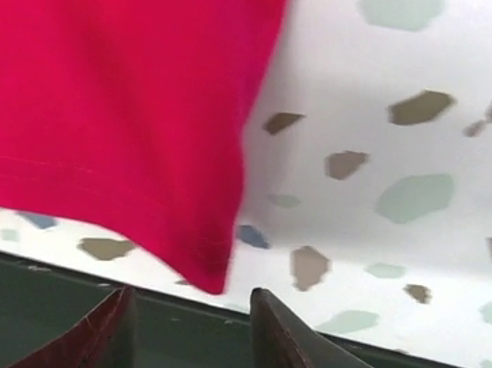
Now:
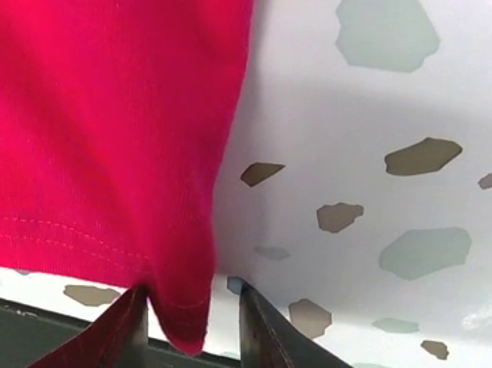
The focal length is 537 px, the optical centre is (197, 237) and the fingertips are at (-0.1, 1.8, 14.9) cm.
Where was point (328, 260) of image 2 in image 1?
[332, 206]
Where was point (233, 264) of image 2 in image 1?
[248, 210]
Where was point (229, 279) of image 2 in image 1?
[241, 227]
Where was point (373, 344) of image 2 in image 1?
[364, 290]
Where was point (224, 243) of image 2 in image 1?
[242, 191]
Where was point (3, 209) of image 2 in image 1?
[41, 153]
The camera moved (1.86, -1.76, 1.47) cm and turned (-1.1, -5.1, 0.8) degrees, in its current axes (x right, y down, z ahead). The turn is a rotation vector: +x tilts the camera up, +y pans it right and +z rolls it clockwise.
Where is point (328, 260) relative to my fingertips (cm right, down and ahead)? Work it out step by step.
Match in image 1: (332, 206)
Lens distortion: small
Corrected for the turn = (332, 206) rotated by (1.1, 5.1, -0.8) degrees = (384, 192)
Parallax in y = 192 − 260 = -68 px
Pixels from centre = 192 − 237 = -45 px
Depth = (focal length × move down − pixels from centre × move ahead) / parallax = (537 × (-1.76) − (-45) × 1.47) / (-68) = (-945.12 − (-66.15)) / (-68) = -878.97 / (-68) = 12.9 cm
Right of the camera = (x − centre x) × depth / focal length = (328 − 197) × 12.9 / 537 = 3.1 cm
Down from the camera = (y − centre y) × depth / focal length = (260 − 237) × 12.9 / 537 = 0.6 cm
Offset = (right, down, depth) − fingertips = (3.1, 0.6, 12.9) − (-0.1, 1.8, 14.9) = (3.2, -1.2, -2.0) cm
Is that point where the fingertips would close? no
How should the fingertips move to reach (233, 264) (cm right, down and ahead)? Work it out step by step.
Match in image 1: (248, 210)
Lens distortion: small
Corrected for the turn = (248, 210) rotated by (1.1, 5.1, -0.8) degrees = (296, 198)
Parallax in y = 198 − 264 = -66 px
Pixels from centre = 198 − 237 = -39 px
Depth = (focal length × move down − pixels from centre × move ahead) / parallax = (537 × (-1.76) − (-39) × 1.47) / (-66) = (-945.12 − (-57.33)) / (-66) = -887.79 / (-66) = 13.5 cm
Right of the camera = (x − centre x) × depth / focal length = (233 − 197) × 13.5 / 537 = 0.9 cm
Down from the camera = (y − centre y) × depth / focal length = (264 − 237) × 13.5 / 537 = 0.7 cm
Offset = (right, down, depth) − fingertips = (0.9, 0.7, 13.5) − (-0.1, 1.8, 14.9) = (1.0, -1.1, -1.4) cm
Is that point where the fingertips would close? no
